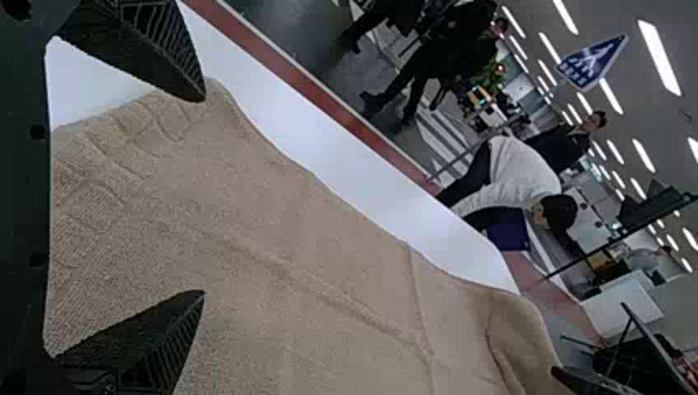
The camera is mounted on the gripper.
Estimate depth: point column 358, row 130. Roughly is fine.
3.1 m
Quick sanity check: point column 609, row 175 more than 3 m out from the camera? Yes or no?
Yes
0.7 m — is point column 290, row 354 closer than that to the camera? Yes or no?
Yes
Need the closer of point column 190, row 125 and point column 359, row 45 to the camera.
Point column 190, row 125
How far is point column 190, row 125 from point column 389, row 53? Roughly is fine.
6.5 m
